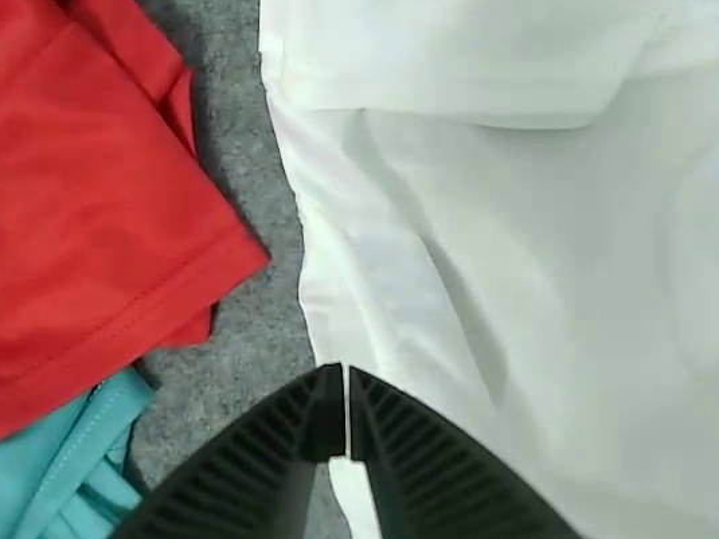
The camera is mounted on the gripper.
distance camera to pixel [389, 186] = 21 centimetres
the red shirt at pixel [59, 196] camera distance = 20 centimetres
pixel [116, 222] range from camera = 20 centimetres
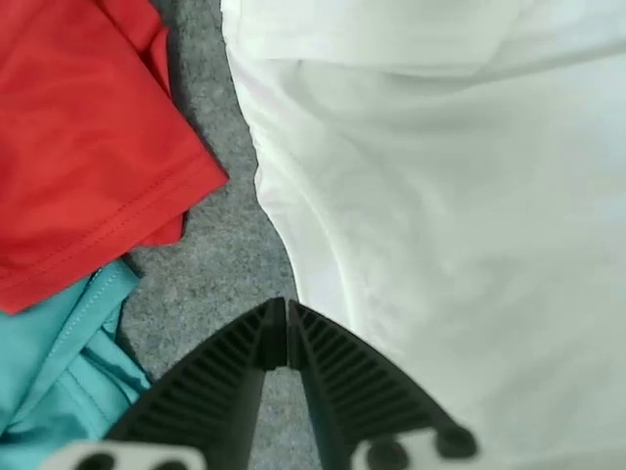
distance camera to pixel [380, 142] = 20 centimetres
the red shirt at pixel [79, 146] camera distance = 18 centimetres
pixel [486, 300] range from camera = 21 centimetres
